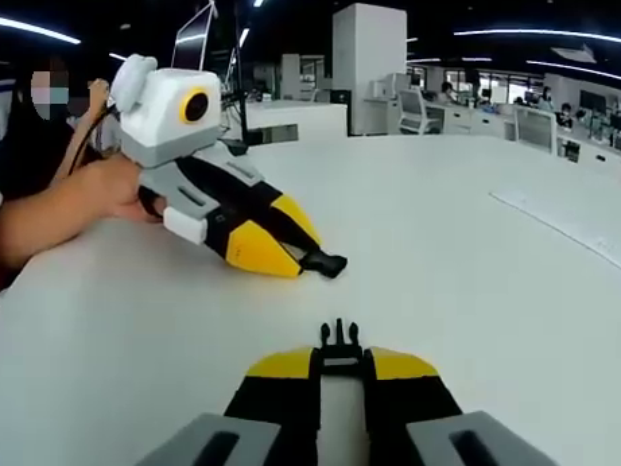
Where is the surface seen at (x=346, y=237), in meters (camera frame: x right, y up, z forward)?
(0.030, -0.004, 0.238)

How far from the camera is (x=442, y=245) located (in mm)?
216

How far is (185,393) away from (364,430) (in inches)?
3.35

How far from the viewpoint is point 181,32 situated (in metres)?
0.759

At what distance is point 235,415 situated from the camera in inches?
2.79

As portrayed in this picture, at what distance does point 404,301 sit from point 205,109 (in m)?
0.185

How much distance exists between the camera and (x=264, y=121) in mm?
1934

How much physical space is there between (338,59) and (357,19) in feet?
3.004

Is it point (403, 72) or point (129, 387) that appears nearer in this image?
point (129, 387)

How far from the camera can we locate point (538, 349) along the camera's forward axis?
0.110 metres

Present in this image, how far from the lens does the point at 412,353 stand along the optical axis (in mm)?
129

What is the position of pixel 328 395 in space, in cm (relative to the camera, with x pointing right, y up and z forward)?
(0.6, -7.3, 11.3)

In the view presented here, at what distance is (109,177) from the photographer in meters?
0.189

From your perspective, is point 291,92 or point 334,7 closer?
point 334,7

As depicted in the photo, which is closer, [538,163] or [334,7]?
[538,163]

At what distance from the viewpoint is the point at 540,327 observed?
122 millimetres

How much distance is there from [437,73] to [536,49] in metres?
2.240

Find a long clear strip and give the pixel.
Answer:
(602, 249)
